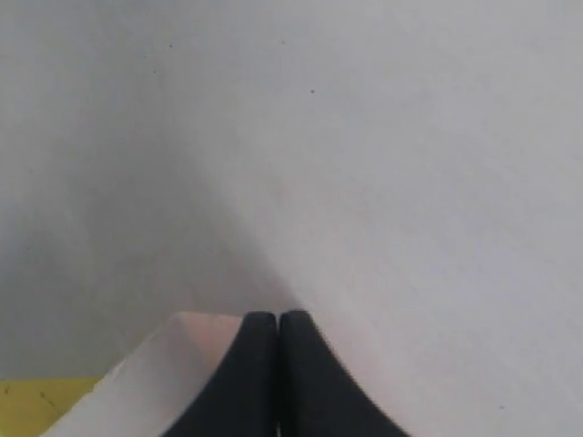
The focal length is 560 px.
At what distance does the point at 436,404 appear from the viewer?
0.179 metres

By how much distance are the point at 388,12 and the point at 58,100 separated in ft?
0.613

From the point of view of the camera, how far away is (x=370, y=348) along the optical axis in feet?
0.632

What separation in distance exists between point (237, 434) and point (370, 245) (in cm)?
13.2

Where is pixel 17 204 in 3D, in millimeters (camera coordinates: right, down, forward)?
(-148, -8, 301)

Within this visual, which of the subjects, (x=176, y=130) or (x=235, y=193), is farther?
(x=176, y=130)

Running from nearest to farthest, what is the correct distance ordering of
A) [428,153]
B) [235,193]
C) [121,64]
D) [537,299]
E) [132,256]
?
[537,299] → [428,153] → [235,193] → [132,256] → [121,64]

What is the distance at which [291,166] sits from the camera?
0.223 metres

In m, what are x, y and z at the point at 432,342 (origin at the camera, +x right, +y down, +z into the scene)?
(0.045, 0.039, 0.184)

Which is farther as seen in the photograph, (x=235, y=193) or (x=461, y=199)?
(x=235, y=193)

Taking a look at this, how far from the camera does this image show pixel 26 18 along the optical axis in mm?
335

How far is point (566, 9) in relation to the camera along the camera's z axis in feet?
0.608

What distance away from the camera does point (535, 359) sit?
16.9 centimetres

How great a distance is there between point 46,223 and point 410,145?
0.624 feet

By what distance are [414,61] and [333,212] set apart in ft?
0.206

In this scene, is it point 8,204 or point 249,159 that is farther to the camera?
point 8,204

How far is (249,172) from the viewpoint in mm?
232

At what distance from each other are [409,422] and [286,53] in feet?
0.490

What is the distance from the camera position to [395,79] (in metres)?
0.209

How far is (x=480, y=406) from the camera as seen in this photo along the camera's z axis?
0.569 feet

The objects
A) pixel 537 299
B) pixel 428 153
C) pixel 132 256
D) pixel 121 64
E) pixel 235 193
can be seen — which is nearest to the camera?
pixel 537 299

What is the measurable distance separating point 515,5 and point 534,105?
0.038 metres

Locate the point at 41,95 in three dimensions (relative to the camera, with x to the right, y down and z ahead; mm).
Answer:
(-140, -69, 312)
